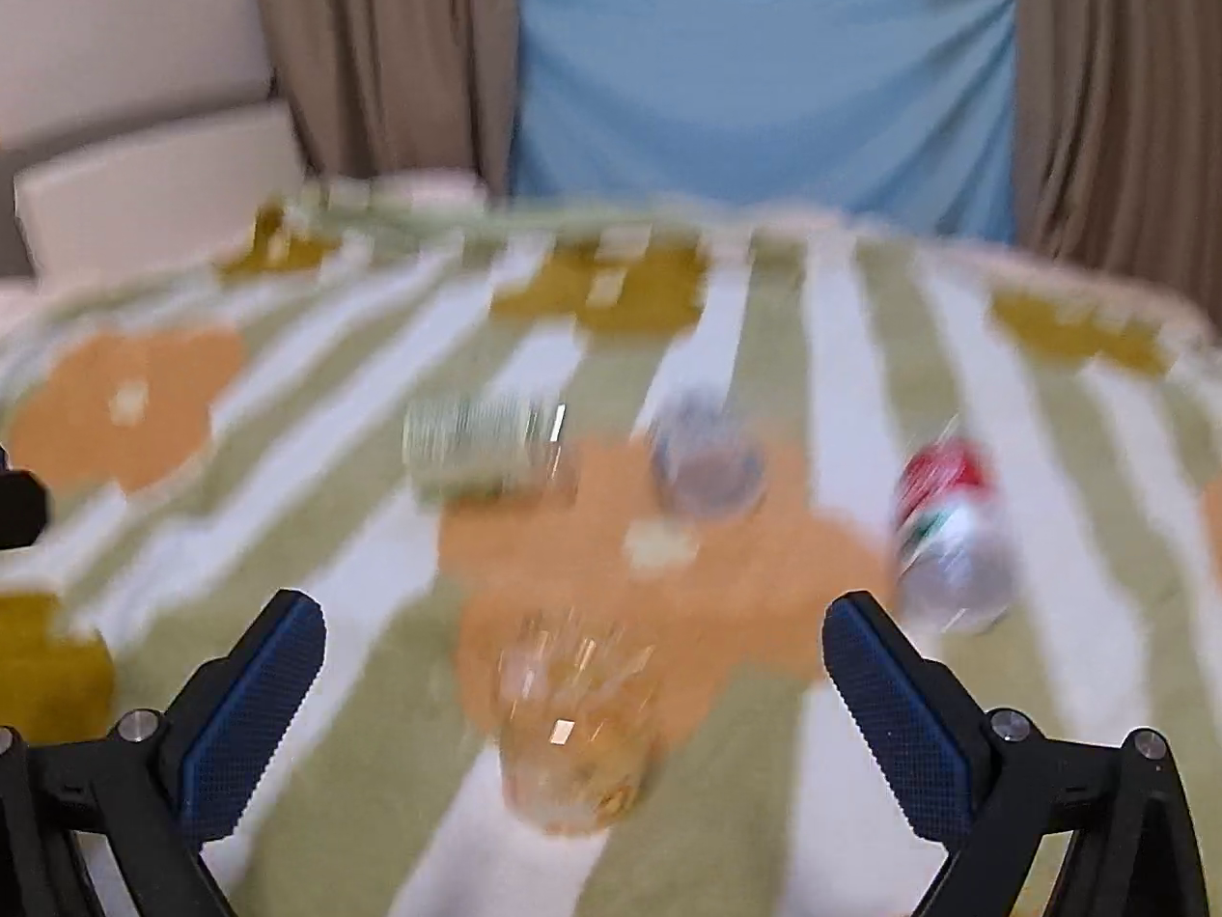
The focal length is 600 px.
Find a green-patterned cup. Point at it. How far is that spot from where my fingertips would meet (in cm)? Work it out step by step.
Where the fingertips would meet: pixel (574, 593), depth ≈ 12.9 cm
Green-patterned cup: pixel (484, 448), depth ≈ 36.4 cm
Ahead = object depth − fingertip depth = 36.4 − 12.9 = 23.5 cm
Right of the fingertips ≈ -5.4 cm
Down from the fingertips ≈ -2.5 cm
Straight-line distance = √(ahead² + right² + down²) = √(23.5² + (-5.4)² + (-2.5)²) = 24.2 cm
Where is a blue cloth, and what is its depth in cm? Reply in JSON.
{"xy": [763, 76], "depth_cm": 97.4}
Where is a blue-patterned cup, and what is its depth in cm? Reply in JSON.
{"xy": [708, 459], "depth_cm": 34.0}
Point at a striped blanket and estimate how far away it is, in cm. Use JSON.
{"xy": [763, 877], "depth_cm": 16.4}
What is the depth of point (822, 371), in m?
0.492
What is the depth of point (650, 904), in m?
0.162
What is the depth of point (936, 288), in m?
0.562
